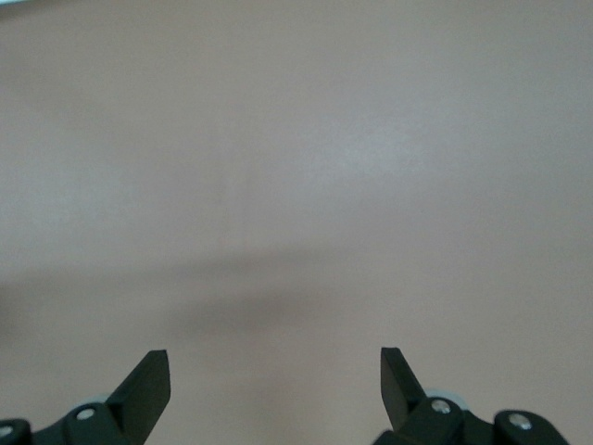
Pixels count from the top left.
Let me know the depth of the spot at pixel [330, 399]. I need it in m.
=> 0.634
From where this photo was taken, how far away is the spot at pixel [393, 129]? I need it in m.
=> 0.584
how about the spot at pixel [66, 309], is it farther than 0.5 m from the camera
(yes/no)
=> Yes
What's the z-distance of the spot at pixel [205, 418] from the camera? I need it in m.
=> 0.653
